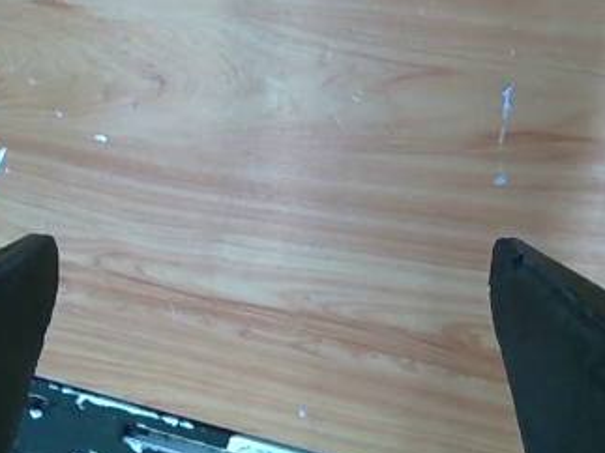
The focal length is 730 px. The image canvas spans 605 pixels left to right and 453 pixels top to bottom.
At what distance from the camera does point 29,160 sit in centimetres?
37.0

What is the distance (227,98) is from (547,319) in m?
0.234

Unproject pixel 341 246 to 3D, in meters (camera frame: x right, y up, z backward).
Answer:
(0.018, -0.008, -0.329)

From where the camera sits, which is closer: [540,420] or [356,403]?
[540,420]

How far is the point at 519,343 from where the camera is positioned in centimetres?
13.2

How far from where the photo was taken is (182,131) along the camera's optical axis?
339mm

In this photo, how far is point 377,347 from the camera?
337mm

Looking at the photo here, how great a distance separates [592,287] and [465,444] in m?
0.238

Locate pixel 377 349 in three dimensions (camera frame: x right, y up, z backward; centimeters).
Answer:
(3.4, -5.5, -33.7)

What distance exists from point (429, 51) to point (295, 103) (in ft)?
0.207

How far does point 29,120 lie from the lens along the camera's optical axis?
0.364 m

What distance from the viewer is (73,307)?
38.5cm

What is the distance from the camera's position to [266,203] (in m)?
0.335

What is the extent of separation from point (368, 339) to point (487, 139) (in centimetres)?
10.6

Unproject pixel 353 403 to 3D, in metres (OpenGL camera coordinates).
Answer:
(0.024, -0.082, -0.348)

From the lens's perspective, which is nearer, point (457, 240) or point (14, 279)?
point (14, 279)

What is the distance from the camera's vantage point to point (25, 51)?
35.5 centimetres

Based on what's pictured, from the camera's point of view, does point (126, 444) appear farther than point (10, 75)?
Yes

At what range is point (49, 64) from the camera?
35.2 cm

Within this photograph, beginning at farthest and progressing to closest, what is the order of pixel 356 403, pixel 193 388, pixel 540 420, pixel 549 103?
pixel 193 388, pixel 356 403, pixel 549 103, pixel 540 420

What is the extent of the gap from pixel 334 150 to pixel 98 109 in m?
0.120

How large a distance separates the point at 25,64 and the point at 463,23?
0.704 ft

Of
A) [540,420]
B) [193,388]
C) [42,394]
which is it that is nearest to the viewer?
[540,420]
